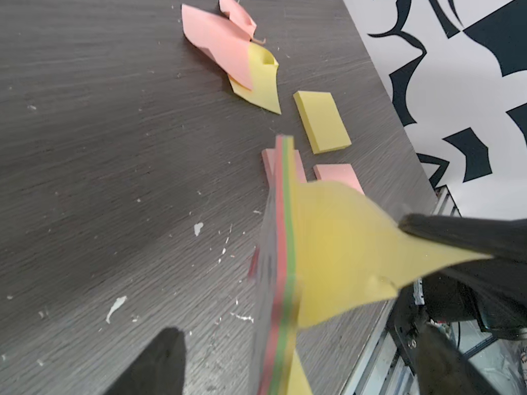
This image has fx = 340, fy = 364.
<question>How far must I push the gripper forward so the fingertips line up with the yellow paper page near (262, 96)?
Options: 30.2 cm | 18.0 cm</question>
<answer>30.2 cm</answer>
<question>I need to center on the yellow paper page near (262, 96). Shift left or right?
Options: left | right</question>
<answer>left</answer>
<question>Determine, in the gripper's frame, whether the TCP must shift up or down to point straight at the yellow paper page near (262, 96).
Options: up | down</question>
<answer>down</answer>
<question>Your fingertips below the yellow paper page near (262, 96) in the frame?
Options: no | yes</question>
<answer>yes</answer>
